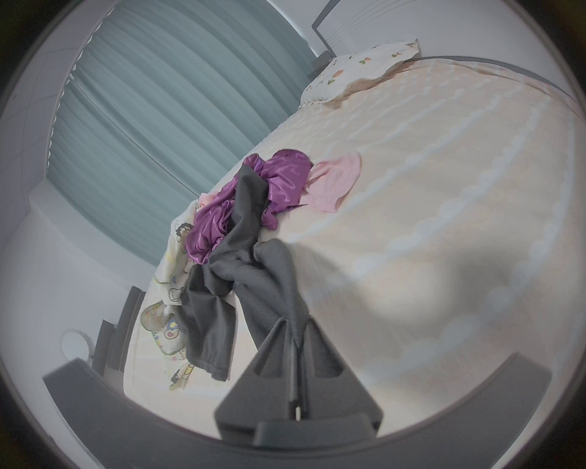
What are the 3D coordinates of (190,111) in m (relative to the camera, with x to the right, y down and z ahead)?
(-0.872, -1.047, 0.980)

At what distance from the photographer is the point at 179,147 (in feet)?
3.790

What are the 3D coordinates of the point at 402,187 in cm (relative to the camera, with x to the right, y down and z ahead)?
(11.1, -4.7, 13.5)

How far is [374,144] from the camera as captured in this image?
19.7 centimetres

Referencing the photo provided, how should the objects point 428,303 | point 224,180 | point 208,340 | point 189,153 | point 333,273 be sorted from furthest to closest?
point 189,153
point 224,180
point 208,340
point 333,273
point 428,303

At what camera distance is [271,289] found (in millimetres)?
125

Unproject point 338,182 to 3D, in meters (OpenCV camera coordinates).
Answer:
(0.058, -0.066, 0.191)

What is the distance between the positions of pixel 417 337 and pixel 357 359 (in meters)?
0.042

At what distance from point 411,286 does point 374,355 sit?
54 millimetres

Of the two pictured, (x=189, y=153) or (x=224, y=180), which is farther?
(x=189, y=153)

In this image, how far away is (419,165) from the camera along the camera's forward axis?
0.133 metres

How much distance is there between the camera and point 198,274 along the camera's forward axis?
206mm

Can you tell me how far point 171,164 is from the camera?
1.231m

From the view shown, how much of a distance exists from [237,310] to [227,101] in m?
1.531

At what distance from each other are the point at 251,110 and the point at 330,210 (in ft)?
4.698

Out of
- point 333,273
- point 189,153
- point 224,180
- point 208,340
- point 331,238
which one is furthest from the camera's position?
point 189,153

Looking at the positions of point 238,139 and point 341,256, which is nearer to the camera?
point 341,256

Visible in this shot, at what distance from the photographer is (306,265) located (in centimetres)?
16.2

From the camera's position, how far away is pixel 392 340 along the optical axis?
0.080 metres

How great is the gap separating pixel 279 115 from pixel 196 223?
1388mm

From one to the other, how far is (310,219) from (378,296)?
0.401ft

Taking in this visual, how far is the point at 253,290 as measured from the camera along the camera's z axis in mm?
139
